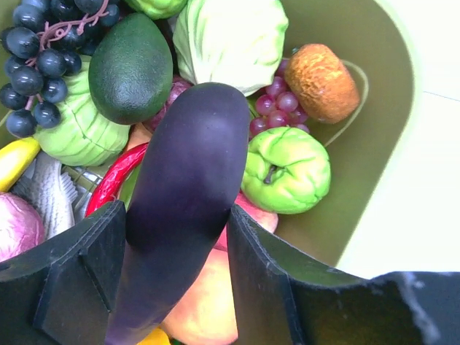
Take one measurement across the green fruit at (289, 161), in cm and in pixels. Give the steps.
Real span ~ 6.2 cm
Edges: (280, 213), (295, 128)
Apparent span = sqrt((295 - 280)**2 + (213 - 128)**2) = 86 px
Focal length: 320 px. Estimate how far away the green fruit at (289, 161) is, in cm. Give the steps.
Depth = focal length * real span / apparent span = 320 * 6.2 / 86 = 23.1 cm
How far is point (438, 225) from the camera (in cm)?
39.7
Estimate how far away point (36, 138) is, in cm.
24.5
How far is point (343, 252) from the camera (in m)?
0.195
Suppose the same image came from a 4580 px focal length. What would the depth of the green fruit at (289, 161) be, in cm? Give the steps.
Depth = focal length * real span / apparent span = 4580 * 6.2 / 86 = 330.2 cm
